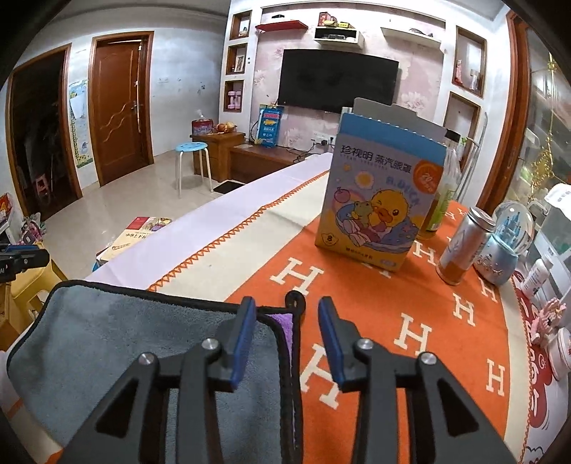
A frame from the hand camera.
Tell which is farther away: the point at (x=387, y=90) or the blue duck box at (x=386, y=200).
The point at (x=387, y=90)
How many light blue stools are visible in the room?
One stool
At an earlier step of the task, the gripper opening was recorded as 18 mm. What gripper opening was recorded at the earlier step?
The gripper opening was recorded as 18 mm.
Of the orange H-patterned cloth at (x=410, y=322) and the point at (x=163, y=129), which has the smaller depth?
The orange H-patterned cloth at (x=410, y=322)
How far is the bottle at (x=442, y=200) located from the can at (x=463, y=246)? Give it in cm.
About 10 centimetres
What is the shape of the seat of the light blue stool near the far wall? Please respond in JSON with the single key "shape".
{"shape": "round"}
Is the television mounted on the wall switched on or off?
The television appears to be switched off.
